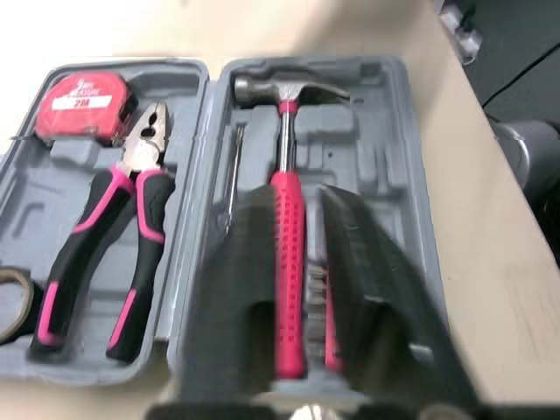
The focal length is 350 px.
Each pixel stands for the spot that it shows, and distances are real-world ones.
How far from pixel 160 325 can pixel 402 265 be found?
4.85 inches

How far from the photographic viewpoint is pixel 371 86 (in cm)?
21.8

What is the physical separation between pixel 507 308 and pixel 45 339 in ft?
0.680

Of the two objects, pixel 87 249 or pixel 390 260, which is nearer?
pixel 390 260

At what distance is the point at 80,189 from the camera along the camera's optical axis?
0.675ft

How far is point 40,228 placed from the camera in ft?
0.649

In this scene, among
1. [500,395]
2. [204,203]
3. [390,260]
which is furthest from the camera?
[204,203]

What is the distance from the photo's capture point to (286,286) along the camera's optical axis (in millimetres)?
150

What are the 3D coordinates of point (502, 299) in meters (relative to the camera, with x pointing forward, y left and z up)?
(0.151, -0.099, -0.041)

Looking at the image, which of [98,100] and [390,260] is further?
[98,100]

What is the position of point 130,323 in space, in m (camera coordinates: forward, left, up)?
(0.153, 0.068, -0.052)

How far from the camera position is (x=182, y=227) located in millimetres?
174

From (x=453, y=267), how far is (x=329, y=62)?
145mm

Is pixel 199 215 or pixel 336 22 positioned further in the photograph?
pixel 336 22

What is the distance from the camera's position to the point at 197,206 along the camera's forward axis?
0.177 m

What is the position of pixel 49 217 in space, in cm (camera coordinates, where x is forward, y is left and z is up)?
(20.1, 13.8, -0.5)

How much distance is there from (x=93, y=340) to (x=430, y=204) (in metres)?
0.179

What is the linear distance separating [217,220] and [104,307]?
0.069 m

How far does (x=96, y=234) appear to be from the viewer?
0.181m

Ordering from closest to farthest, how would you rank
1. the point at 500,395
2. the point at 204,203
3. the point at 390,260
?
the point at 390,260
the point at 500,395
the point at 204,203

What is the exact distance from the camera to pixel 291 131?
0.199m

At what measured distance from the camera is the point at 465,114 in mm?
202

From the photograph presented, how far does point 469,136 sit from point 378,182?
0.064m
